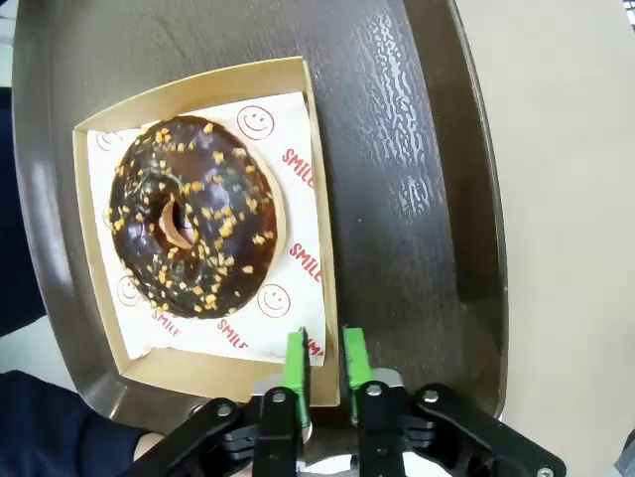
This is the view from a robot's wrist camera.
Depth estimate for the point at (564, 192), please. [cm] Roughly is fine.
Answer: Roughly 32 centimeters.
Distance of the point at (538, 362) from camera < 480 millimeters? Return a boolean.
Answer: true
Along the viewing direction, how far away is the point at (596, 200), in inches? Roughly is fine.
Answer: It's 12 inches away.
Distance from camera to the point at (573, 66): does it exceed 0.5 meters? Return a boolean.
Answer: false
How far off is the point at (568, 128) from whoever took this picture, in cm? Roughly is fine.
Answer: It's roughly 30 centimeters from the lens.
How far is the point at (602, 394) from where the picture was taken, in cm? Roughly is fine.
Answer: It's 34 centimeters away.
